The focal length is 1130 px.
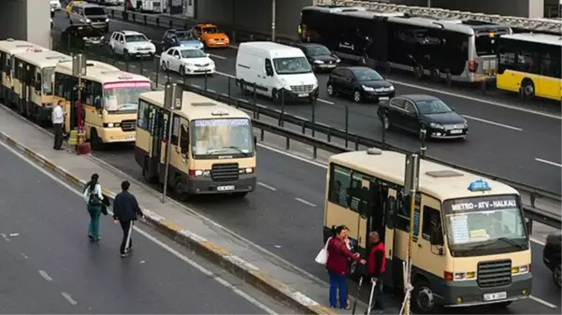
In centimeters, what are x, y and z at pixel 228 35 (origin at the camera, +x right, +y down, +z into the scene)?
(-339, -793, 7294)

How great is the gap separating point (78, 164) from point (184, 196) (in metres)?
5.43

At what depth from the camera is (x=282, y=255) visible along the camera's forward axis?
20.9 meters

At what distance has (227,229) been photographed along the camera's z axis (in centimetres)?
2302

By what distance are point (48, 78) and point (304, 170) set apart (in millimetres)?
11487

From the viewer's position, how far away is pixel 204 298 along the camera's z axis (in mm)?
17906

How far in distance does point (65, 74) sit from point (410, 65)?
69.3 ft

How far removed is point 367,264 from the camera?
17.0 m

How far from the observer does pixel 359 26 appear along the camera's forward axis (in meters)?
56.4

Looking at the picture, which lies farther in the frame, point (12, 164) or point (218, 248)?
point (12, 164)

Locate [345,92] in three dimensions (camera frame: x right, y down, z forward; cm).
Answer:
(255, -258, 4450)

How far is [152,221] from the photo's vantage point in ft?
75.4

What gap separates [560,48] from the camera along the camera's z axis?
139ft

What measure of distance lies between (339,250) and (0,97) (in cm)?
3101

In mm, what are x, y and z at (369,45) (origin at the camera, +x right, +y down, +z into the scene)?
(4364, -5512, 55375)

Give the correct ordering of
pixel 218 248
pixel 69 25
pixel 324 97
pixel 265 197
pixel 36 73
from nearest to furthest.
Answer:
pixel 218 248 → pixel 265 197 → pixel 36 73 → pixel 324 97 → pixel 69 25

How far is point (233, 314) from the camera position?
17078 mm

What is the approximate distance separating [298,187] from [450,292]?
39.2 feet

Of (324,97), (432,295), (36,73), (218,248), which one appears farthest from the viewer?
(324,97)

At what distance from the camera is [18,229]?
22750 mm

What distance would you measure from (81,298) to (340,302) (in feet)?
13.6

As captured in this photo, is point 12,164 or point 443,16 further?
point 443,16

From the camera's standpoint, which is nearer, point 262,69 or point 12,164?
point 12,164
